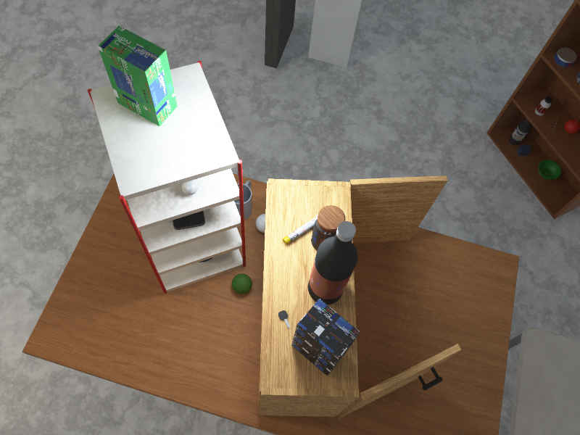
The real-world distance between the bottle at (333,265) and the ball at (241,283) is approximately 0.56 metres.
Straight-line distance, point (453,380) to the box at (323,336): 0.67 metres.
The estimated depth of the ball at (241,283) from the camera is 1.49 metres.
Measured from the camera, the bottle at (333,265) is 0.98 metres away.
